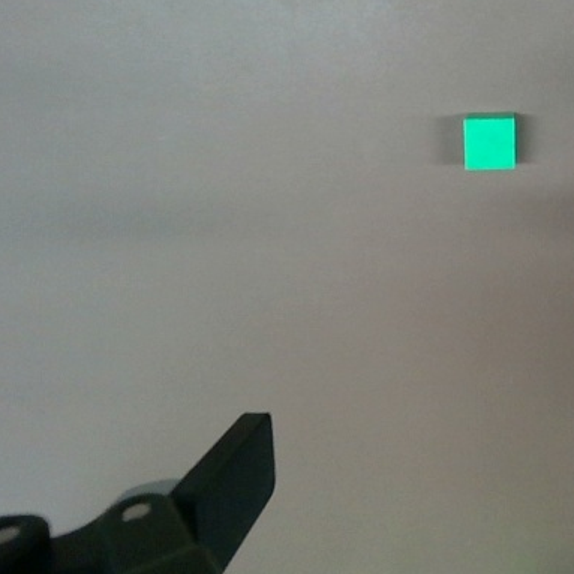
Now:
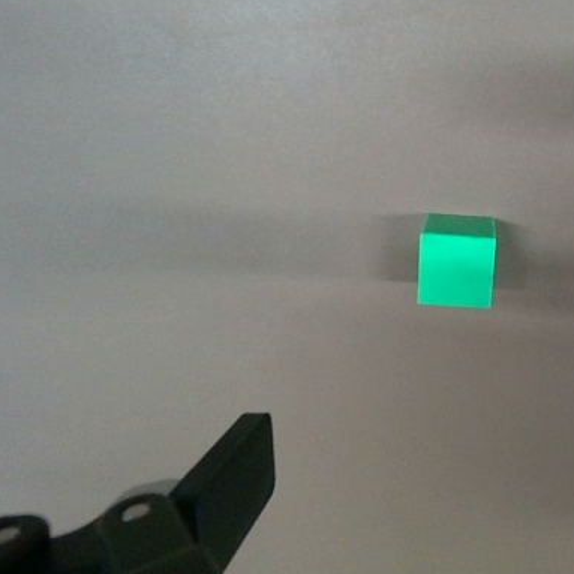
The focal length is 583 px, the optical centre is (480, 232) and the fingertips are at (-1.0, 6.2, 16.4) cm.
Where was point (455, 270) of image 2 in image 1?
[489, 142]
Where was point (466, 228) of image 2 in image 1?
[496, 116]
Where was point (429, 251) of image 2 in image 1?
[471, 129]
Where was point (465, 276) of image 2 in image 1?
[496, 145]
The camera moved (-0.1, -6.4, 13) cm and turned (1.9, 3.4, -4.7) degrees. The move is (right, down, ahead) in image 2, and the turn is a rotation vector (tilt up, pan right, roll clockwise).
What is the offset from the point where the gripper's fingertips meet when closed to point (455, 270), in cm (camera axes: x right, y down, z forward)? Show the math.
Match in image 1: (489, 142)
Lens distortion: small
Corrected for the turn = (489, 142) rotated by (-1.9, -3.4, 4.7) degrees = (461, 161)
Disparity in y = 161 - 270 = -109 px
Pixels from centre = 161 - 232 = -71 px
Depth = (focal length × move down - pixels from centre × move ahead) / disparity = (583 × (-6.4) - (-71) × 13) / (-109) = (-3731.2 - (-923)) / (-109) = -2808.2 / (-109) = 25.8 cm
Right of the camera = (x - centre x) × depth / focal length = (455 - 480) × 25.8 / 583 = -1.1 cm
Down from the camera = (y - centre y) × depth / focal length = (270 - 232) × 25.8 / 583 = 1.7 cm
From the fingertips = (right, down, depth) - fingertips = (-1.1, 1.7, 25.8) - (-1.0, 6.2, 16.4) = (-0.1, -4.5, 9.4) cm
Between the fingers? no
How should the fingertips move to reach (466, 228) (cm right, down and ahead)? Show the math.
Match in image 1: (496, 116)
Lens distortion: small
Corrected for the turn = (496, 116) rotated by (-1.9, -3.4, 4.7) degrees = (470, 136)
Disparity in y = 136 - 228 = -92 px
Pixels from centre = 136 - 232 = -96 px
Depth = (focal length × move down - pixels from centre × move ahead) / disparity = (583 × (-6.4) - (-96) × 13) / (-92) = (-3731.2 - (-1248)) / (-92) = -2483.2 / (-92) = 27.0 cm
Right of the camera = (x - centre x) × depth / focal length = (466 - 480) × 27.0 / 583 = -0.6 cm
Down from the camera = (y - centre y) × depth / focal length = (228 - 232) × 27.0 / 583 = -0.2 cm
From the fingertips = (right, down, depth) - fingertips = (-0.6, -0.2, 27.0) - (-1.0, 6.2, 16.4) = (0.4, -6.4, 10.6) cm
Between the fingers? no
